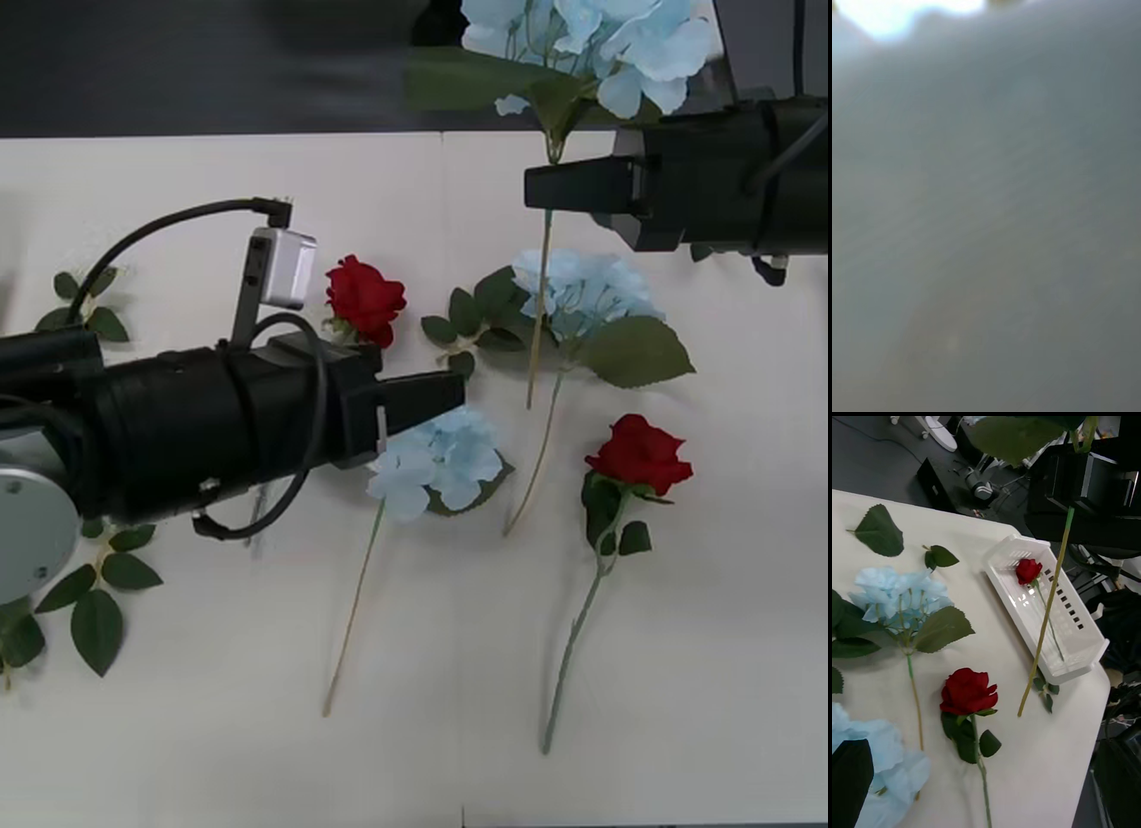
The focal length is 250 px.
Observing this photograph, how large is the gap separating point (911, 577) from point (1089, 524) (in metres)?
0.23

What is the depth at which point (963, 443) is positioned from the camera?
320.1 centimetres

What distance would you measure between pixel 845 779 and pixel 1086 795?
2.11 metres

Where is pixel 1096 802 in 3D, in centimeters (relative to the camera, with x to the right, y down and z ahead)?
(77.1, 125.5, 173.2)

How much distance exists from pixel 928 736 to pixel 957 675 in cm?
9.2

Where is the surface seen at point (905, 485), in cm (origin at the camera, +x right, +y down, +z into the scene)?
(-64.6, -110.7, 202.1)

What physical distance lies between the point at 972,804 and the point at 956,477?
2576 mm

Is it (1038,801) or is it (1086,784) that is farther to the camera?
(1086,784)

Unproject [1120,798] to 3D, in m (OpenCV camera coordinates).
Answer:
(0.048, 0.062, 0.088)

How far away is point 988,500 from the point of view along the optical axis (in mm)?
2427

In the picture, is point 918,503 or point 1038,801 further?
point 918,503

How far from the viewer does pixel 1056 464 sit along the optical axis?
0.536ft

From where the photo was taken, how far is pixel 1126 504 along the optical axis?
17.6cm

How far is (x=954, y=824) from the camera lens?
1.025 feet

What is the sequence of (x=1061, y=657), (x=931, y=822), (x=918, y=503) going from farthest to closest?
(x=918, y=503)
(x=1061, y=657)
(x=931, y=822)

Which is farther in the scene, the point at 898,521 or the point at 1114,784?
the point at 898,521

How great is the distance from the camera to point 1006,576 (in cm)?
72.9

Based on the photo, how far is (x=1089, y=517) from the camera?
0.19 metres

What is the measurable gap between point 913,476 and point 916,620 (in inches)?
89.76

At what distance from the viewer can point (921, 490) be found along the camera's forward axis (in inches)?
84.99

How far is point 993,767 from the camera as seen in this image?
0.39m

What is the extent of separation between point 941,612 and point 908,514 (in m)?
0.31

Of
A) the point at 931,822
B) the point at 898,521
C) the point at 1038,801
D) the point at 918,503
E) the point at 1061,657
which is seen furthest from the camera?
the point at 918,503
